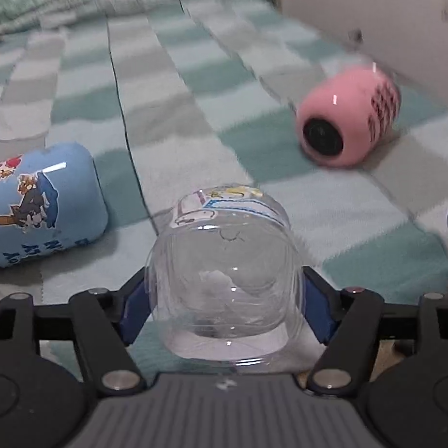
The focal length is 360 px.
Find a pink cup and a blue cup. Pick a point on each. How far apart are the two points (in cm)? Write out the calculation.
Pink cup: at (349, 112), depth: about 31.2 cm
Blue cup: at (37, 204), depth: about 22.7 cm
Offset in the image plane: about 25.5 cm
Depth offset = 31.2 - 22.7 = 8.5 cm
Straight-line distance = sqrt(offset in the image plane^2 + depth offset^2) = sqrt(25.5^2 + 8.5^2) = 26.9 cm
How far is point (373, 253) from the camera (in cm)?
25.7
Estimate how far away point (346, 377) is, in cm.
6.0
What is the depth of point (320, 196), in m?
0.31
